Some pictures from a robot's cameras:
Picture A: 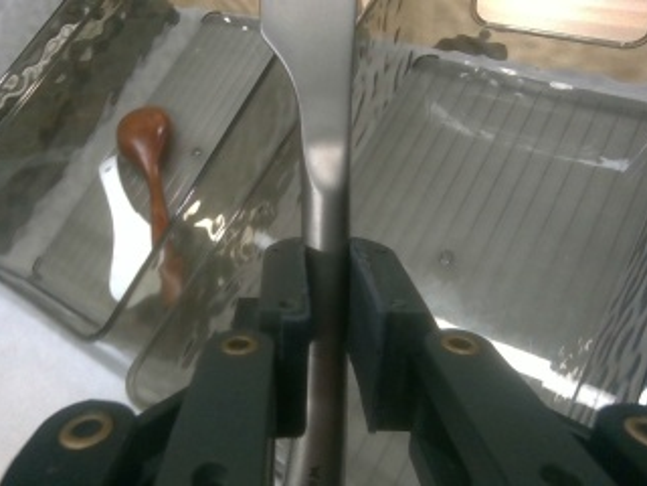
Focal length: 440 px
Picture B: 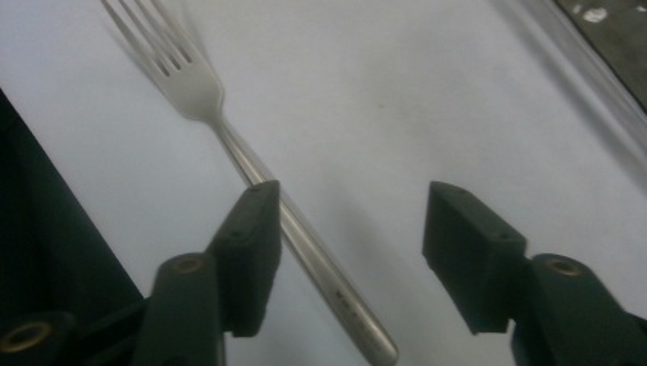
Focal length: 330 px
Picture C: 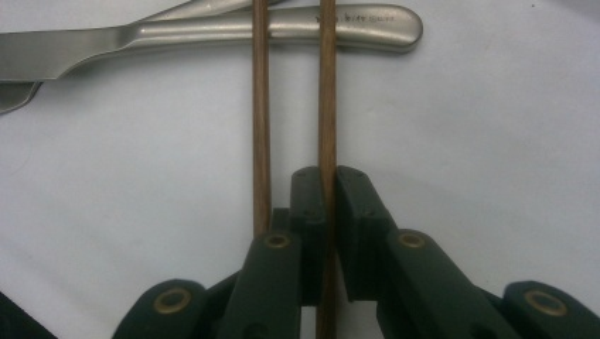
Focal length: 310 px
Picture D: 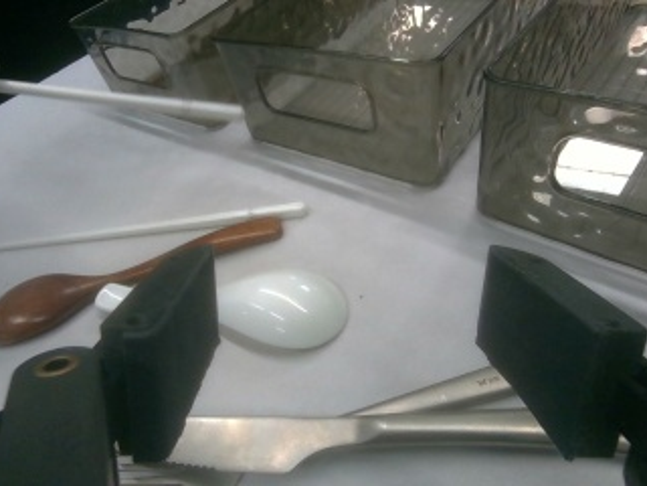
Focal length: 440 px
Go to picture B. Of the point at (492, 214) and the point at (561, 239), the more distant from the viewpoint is the point at (561, 239).
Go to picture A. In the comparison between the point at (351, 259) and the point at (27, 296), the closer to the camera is the point at (351, 259).
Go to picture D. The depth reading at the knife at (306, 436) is 16 centimeters.
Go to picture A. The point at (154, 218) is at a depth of 27 centimeters.
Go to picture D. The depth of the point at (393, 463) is 16 centimeters.
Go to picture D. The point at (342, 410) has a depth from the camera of 18 centimeters.
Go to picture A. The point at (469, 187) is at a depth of 26 centimeters.
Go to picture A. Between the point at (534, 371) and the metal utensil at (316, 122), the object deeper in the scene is the point at (534, 371).
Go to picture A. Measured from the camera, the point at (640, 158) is 24 centimeters away.
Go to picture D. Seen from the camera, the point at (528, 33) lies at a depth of 20 centimeters.
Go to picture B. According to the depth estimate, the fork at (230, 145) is 15 centimeters from the camera.
